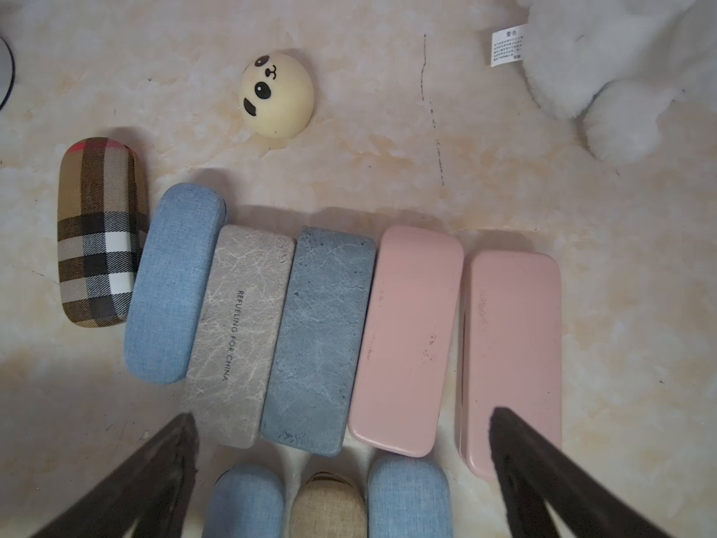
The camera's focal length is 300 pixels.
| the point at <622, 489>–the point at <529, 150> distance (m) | 0.279 |
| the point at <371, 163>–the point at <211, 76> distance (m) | 0.196 |
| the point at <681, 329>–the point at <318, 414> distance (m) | 0.315 |
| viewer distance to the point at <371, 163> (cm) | 29.8 |
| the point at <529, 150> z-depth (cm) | 29.9 |
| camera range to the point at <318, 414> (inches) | 9.3 |
